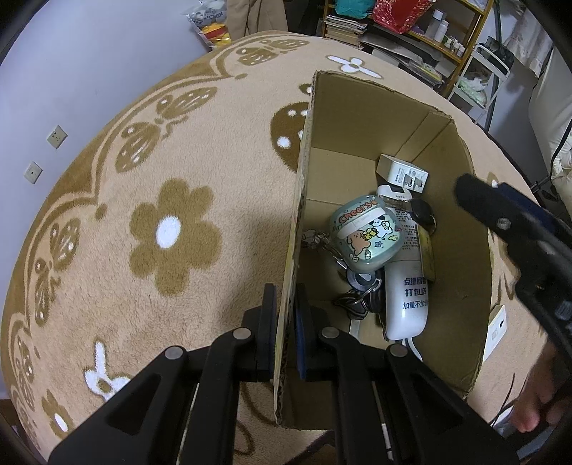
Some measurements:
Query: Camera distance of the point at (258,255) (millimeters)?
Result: ~204 millimeters
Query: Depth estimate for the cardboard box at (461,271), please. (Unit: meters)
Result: ~0.135 meters
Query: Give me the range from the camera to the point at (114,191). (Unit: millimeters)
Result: ~227 millimeters
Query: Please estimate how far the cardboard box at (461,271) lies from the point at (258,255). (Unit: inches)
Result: ~7.2 inches
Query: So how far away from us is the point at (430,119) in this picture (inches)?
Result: ~6.1 inches
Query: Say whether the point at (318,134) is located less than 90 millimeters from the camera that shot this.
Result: nope
